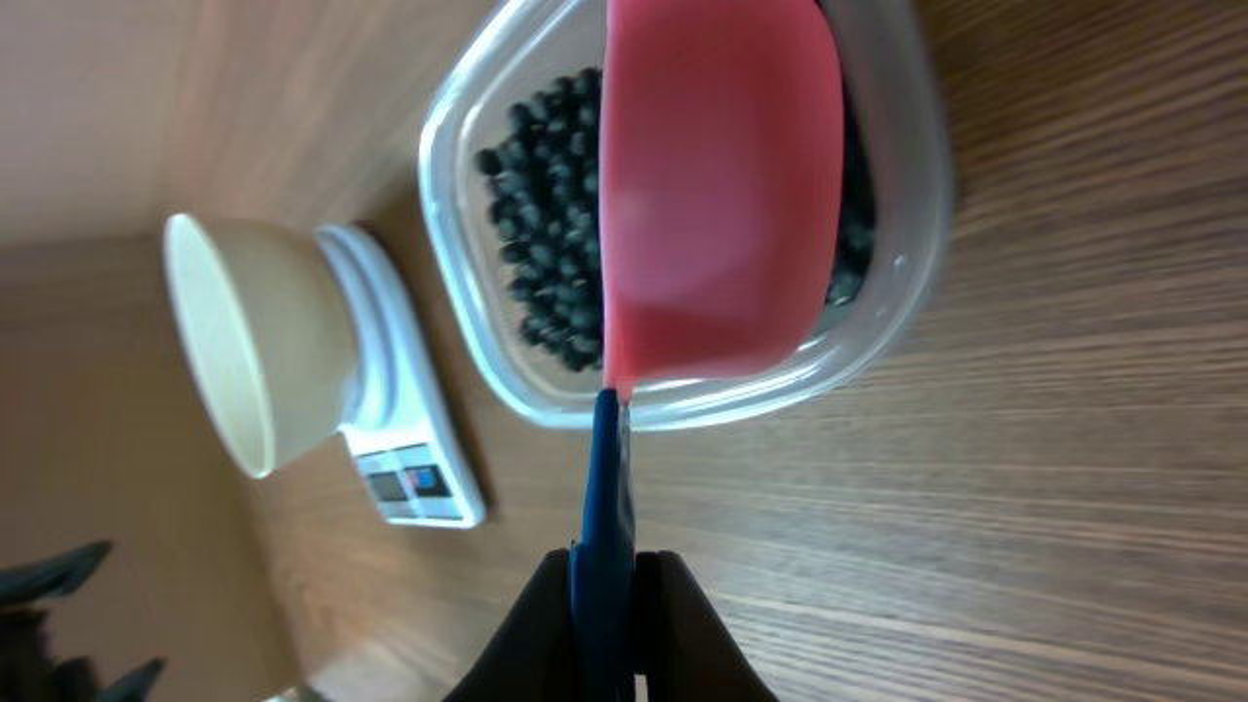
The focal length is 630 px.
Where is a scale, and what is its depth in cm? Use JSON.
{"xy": [396, 428], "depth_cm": 42.2}
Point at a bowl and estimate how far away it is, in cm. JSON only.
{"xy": [539, 41], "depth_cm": 17.7}
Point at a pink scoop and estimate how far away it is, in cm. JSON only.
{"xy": [722, 88], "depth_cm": 10.8}
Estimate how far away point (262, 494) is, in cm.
91.6
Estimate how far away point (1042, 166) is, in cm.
15.4
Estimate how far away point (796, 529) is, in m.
0.237
